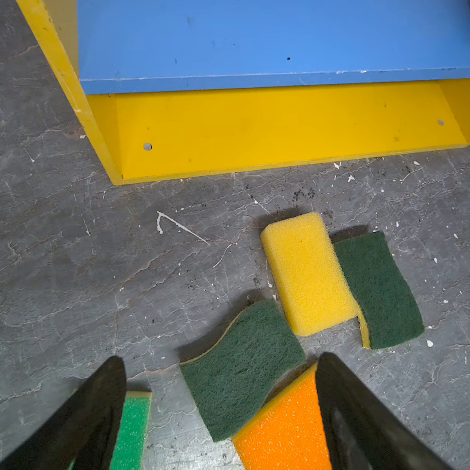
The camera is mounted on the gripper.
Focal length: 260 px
Q: Could you tell me whether the plain yellow rectangular foam sponge at x=318, y=300 would fit into a gap 10 centimetres wide?
A: Yep
Q: For this image, determine the depth of the orange sponge at x=281, y=439.
A: 23.6 centimetres
Q: Give me the range from the camera to the plain yellow rectangular foam sponge at x=318, y=300.
A: 27.2 centimetres
